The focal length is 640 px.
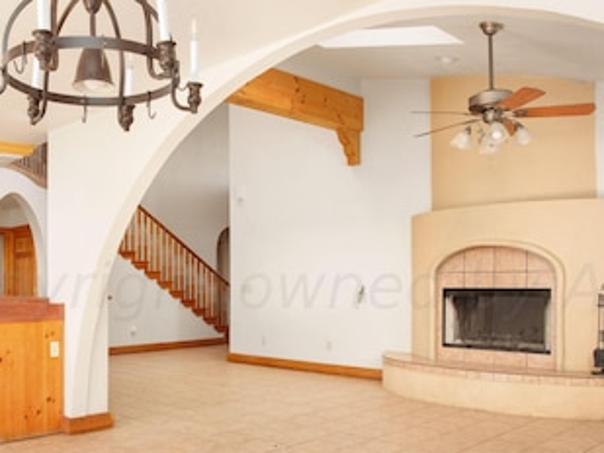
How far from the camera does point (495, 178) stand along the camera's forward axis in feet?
24.5

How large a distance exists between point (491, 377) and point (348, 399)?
1.40 m

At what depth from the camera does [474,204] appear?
757cm

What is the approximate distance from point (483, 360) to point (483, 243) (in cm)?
126

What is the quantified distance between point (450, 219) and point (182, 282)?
5.74 m

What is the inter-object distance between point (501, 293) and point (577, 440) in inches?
85.9

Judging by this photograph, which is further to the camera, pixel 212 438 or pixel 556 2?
pixel 212 438

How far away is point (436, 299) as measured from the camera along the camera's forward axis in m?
7.63

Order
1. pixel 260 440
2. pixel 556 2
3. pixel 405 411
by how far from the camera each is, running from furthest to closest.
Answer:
pixel 405 411 > pixel 260 440 > pixel 556 2

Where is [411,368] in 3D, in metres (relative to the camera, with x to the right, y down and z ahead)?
(1.14, 1.54, 7.04)

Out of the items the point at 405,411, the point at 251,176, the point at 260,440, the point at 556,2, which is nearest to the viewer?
the point at 556,2

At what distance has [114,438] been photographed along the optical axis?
15.9 feet

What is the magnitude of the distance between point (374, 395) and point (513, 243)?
7.02 ft

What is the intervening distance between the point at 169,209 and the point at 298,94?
18.4 feet

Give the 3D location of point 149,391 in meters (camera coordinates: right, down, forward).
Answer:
(-1.74, 1.89, 6.96)

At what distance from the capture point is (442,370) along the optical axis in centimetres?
680

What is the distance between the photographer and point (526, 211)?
7069 millimetres

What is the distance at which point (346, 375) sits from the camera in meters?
8.36

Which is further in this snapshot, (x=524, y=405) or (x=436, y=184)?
(x=436, y=184)

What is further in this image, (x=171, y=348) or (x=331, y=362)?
(x=171, y=348)

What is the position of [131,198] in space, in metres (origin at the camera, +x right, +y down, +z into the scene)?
(-1.29, -0.22, 4.72)

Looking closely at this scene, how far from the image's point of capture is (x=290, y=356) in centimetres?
905

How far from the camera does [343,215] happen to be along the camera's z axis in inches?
343
